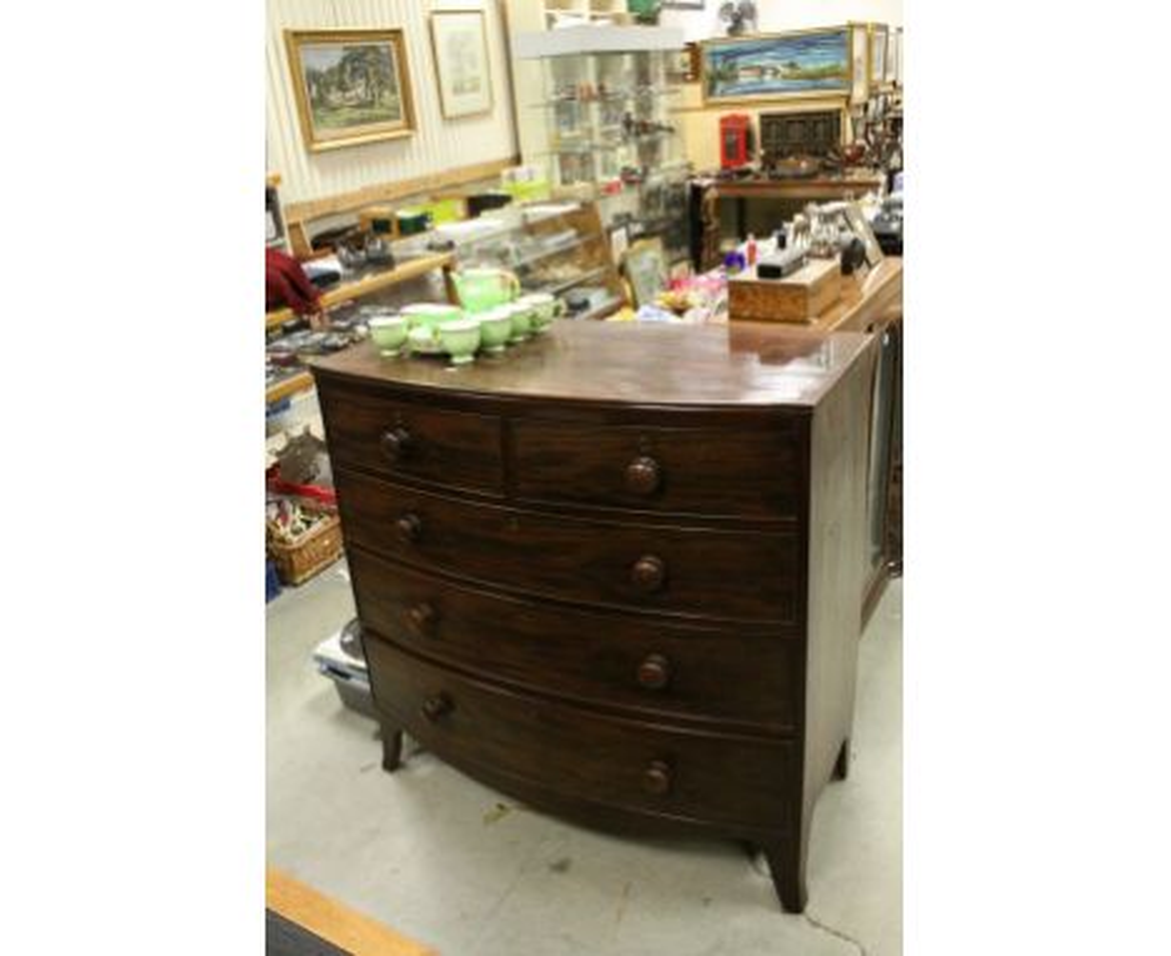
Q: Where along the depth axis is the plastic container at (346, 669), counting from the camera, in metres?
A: about 3.11 m
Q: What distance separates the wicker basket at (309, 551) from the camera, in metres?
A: about 3.92 m
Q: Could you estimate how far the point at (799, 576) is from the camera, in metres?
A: about 2.20 m
